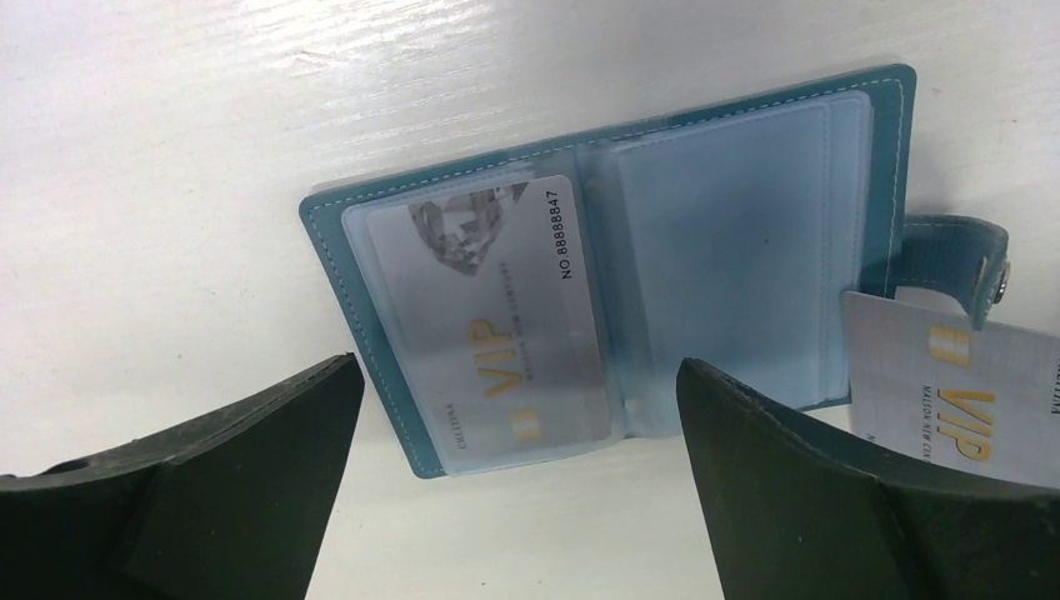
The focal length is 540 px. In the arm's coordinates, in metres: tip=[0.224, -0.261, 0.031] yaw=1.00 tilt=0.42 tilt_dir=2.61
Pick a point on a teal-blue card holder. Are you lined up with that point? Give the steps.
Teal-blue card holder: at (328, 245)
Where the gripper would land: (522, 343)
Gap right in the image: about -0.057 m
Gap up in the image: about 0.026 m
Image right, in the arm's axes = (cos(yaw), sin(yaw)) = (cos(1.00), sin(1.00)) = (0.540, 0.841)
Image up, in the arm's axes = (-sin(yaw), cos(yaw)) = (-0.841, 0.540)
Move = gap right * image right + gap up * image up = -0.057 * (0.540, 0.841) + 0.026 * (-0.841, 0.540) = (-0.053, -0.034) m
New position = tip + move = (0.224, -0.261) + (-0.053, -0.034) = (0.171, -0.295) m
Length of the move = sqrt((-0.053)^2 + (-0.034)^2) = 0.063 m
Lined up (within 0.02 m)? 0.063 >= 0.02, so no
